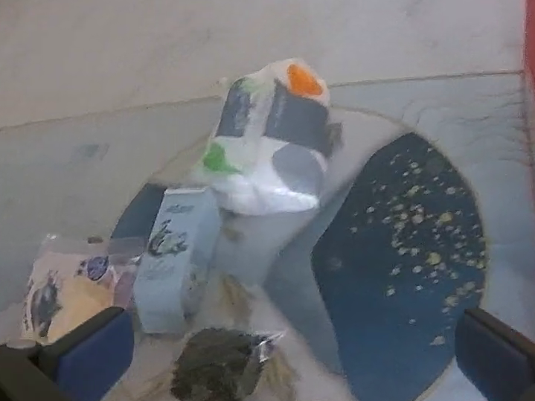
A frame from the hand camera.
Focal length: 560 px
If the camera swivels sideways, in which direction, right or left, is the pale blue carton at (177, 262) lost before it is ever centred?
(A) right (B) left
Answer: (A)
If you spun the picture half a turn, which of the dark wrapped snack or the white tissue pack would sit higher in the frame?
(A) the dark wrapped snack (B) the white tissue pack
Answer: (A)
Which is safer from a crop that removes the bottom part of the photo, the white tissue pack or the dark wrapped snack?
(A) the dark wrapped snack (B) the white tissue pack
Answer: (B)
